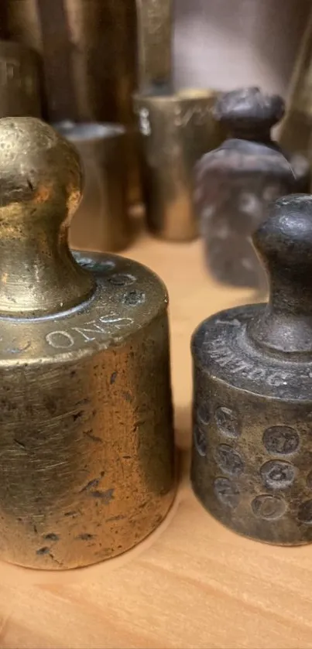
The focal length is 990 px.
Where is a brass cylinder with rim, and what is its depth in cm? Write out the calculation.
Location: (174, 156)
Endpoints: (168, 240), (180, 91)
Size in pixels = √((180 − 168)² + (240 − 91)²) = 149 px
Actual size ≈ 5.8 cm
Distance = focal length × actual size / size in pixels = 990 × 5.8 / 149 = 38.5 cm
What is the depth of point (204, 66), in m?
0.39
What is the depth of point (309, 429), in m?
0.23
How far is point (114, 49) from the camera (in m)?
0.39
